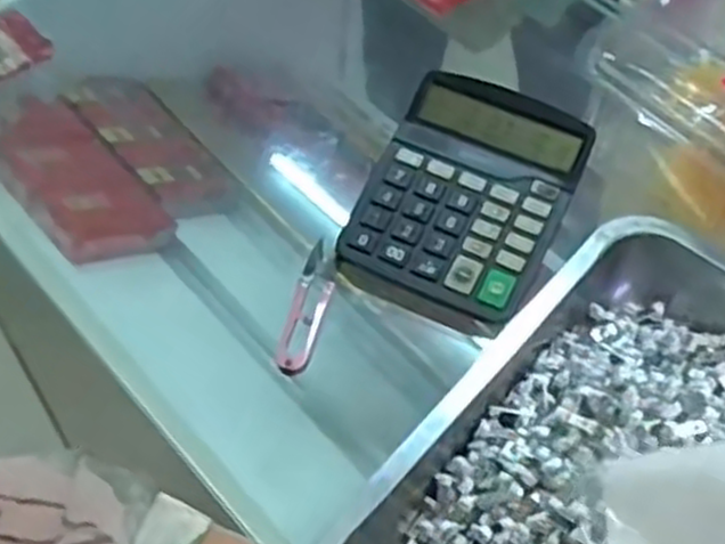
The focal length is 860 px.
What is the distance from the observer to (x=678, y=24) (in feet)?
1.814

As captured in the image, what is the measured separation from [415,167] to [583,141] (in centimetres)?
10.4

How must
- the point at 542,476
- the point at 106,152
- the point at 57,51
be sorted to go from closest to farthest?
the point at 542,476 → the point at 57,51 → the point at 106,152

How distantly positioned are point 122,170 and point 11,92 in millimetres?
100

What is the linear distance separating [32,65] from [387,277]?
0.295m

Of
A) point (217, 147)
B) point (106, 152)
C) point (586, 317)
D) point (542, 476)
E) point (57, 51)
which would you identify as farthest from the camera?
point (217, 147)

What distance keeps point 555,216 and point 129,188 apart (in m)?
0.314

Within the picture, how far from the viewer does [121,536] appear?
273mm

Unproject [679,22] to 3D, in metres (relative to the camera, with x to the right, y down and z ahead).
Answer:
(0.192, -0.149, 0.554)

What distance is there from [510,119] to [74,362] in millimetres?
659

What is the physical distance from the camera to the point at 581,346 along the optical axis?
485 mm

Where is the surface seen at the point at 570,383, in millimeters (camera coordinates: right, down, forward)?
(111, 61, 464)

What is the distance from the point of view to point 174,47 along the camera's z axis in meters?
0.720

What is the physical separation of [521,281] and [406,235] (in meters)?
0.075

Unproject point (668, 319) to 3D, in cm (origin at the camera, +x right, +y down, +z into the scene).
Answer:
(18.2, 3.0, 52.4)

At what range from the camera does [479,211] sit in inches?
21.27

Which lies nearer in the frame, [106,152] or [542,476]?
[542,476]

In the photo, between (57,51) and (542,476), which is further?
(57,51)

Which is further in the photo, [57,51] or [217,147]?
[217,147]

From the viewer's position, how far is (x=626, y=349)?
1.618ft

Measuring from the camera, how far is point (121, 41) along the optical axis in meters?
0.658

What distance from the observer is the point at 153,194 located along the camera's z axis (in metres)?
0.658

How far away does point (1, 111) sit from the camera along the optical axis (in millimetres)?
585
